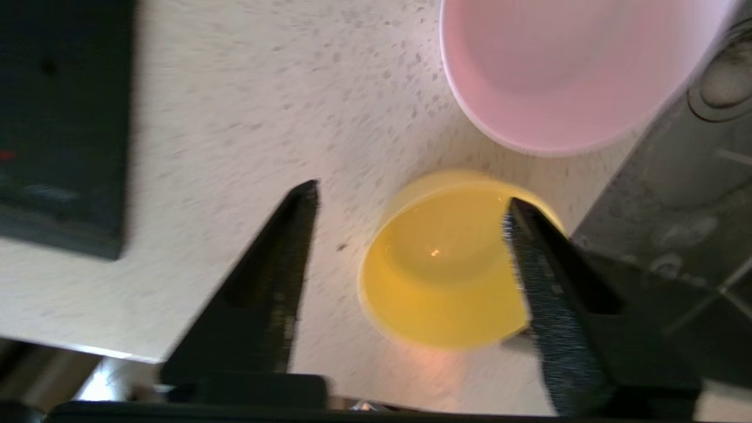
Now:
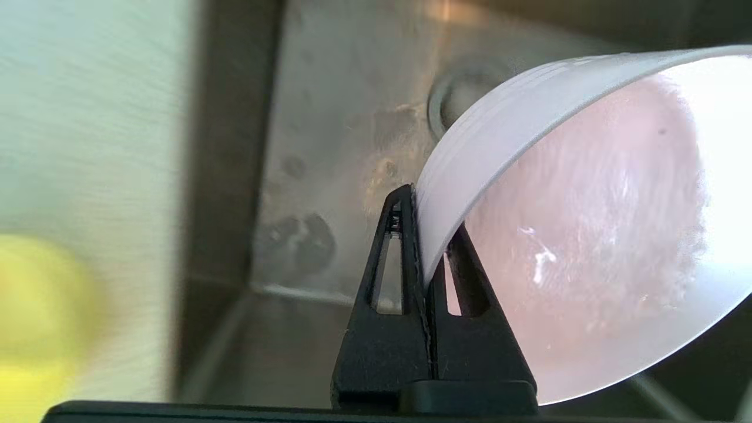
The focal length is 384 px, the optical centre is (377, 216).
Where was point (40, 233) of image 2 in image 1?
[510, 165]
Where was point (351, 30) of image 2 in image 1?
out of view
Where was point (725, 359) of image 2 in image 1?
out of view
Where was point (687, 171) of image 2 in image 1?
out of view
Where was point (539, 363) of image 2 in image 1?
out of view
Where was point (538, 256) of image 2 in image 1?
out of view
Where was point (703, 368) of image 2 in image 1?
out of view
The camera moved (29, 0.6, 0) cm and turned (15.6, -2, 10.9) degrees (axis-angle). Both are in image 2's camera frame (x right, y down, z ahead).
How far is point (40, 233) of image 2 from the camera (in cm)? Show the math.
Match in image 1: (510, 165)
Lens distortion: small
Without the rotation = (510, 165) rotated by (-15.6, 2, -10.9) degrees = (522, 244)
Shift in x = 522 - 40 = 482 px
Pixels from centre = 522 - 377 = 145 px
Depth = (focal length * move right - pixels from centre * move ahead) / shift = (384 * 29 - 145 * 0) / 482 = (11136 - 0) / 482 = 11136 / 482 = 23.1 cm
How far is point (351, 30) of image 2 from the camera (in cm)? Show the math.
Match in image 1: out of view, so can't triangulate
Depth by eye ~ 38.4 cm
